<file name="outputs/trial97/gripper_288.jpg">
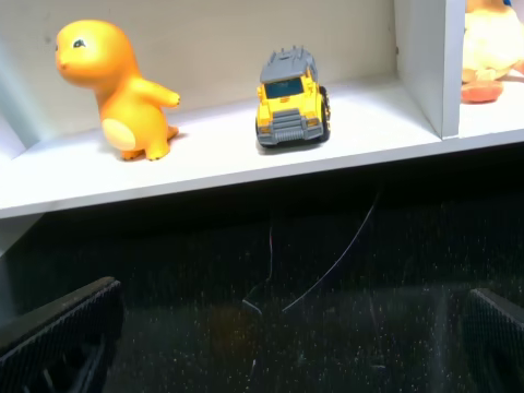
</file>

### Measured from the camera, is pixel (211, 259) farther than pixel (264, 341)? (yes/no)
yes

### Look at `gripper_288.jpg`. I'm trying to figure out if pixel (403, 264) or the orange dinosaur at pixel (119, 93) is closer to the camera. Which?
pixel (403, 264)

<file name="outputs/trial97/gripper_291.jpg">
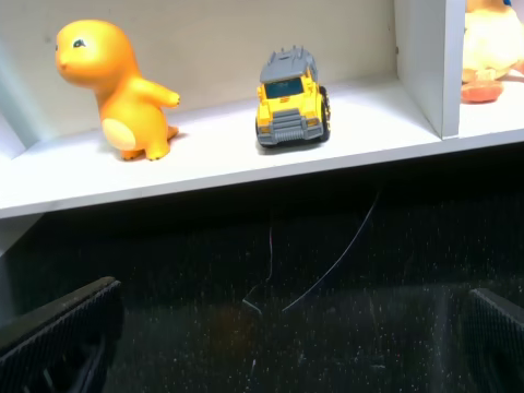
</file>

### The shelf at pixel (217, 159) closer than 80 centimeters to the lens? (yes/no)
yes

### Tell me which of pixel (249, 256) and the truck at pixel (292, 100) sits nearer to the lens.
the truck at pixel (292, 100)

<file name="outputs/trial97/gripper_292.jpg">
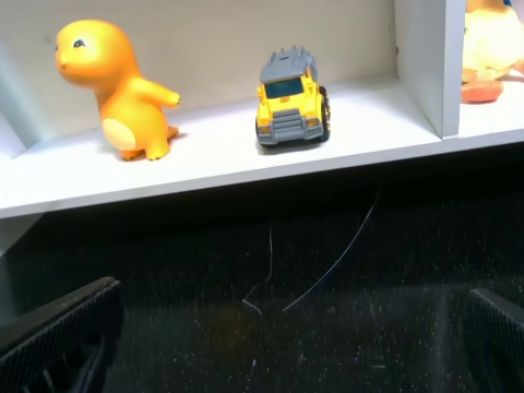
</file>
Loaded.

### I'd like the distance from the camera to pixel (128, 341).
about 29.8 centimeters

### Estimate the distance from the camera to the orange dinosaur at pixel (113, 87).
about 33.6 centimeters

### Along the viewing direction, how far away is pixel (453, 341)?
about 22.9 centimeters

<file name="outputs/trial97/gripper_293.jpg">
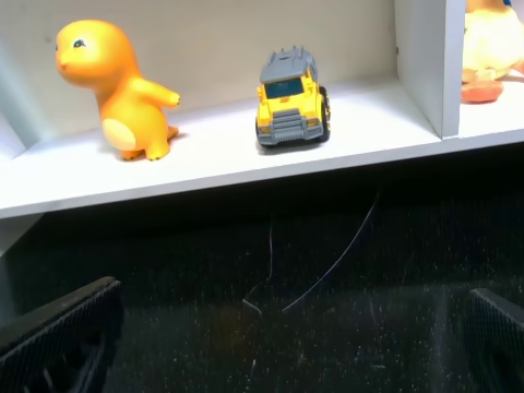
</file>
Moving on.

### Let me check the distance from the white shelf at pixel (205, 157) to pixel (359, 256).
about 17.3 centimeters

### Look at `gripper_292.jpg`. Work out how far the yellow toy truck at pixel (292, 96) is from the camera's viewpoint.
about 29.7 centimeters

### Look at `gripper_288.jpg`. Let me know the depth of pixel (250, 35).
about 43.1 centimeters

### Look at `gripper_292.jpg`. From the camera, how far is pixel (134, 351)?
about 28.7 centimeters

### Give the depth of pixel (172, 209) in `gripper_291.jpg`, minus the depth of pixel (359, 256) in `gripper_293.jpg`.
14.6 centimeters

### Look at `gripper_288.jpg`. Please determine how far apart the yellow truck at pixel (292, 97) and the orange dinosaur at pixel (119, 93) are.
about 16.8 centimeters

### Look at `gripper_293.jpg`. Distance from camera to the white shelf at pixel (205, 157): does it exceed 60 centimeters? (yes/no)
no

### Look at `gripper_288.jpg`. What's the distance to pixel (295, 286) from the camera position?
about 30.4 centimeters

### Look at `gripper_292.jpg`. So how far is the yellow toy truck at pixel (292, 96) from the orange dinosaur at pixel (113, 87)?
about 17.1 centimeters

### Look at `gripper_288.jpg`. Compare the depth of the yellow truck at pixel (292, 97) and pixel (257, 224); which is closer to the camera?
the yellow truck at pixel (292, 97)

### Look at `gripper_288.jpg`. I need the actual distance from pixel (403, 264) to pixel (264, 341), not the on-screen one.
about 13.2 centimeters

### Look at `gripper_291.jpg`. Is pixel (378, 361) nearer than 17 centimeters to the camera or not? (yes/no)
no

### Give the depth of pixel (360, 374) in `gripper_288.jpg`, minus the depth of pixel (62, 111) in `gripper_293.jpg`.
-29.5 centimeters

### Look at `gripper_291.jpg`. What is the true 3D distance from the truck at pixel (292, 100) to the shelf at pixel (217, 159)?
about 9.3 centimeters

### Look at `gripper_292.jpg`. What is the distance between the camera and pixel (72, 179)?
about 38.5 centimeters

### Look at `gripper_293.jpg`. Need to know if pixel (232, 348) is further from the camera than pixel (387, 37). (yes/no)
no

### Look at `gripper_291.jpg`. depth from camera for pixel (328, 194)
about 40.9 centimeters

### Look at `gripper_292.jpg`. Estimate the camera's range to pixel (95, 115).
about 52.1 centimeters

